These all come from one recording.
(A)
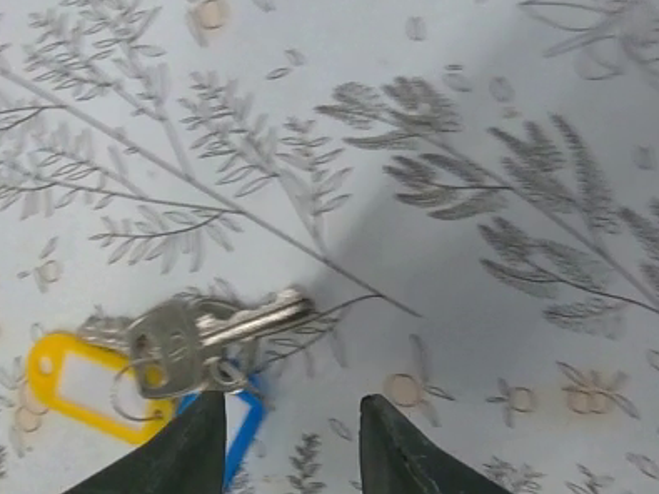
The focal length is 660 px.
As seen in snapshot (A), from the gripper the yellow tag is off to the left.
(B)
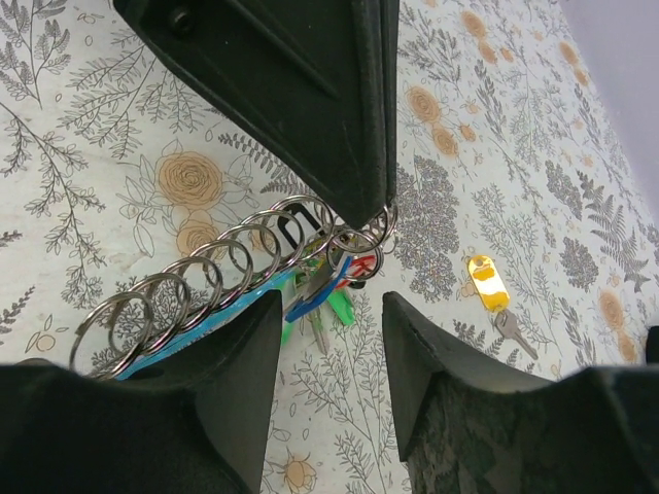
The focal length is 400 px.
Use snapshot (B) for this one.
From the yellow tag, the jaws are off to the left as seen in the photo.
